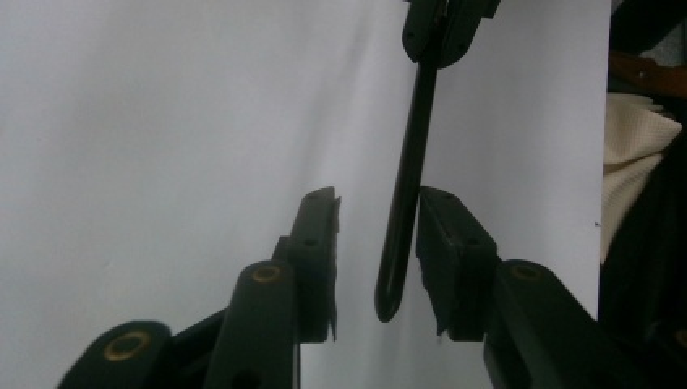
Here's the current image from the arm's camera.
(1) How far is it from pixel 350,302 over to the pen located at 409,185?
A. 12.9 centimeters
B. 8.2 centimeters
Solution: B
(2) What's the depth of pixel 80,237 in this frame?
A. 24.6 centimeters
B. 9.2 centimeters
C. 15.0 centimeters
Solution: C
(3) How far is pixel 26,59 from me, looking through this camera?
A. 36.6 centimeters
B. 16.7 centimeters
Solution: B
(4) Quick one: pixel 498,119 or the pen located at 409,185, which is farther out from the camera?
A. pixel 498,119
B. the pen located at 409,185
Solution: A
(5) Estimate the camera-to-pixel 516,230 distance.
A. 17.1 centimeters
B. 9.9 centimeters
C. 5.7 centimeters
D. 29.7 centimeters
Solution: A
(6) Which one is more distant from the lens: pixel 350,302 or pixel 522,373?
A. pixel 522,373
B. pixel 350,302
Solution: B
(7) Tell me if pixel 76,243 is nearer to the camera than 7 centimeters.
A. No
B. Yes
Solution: A
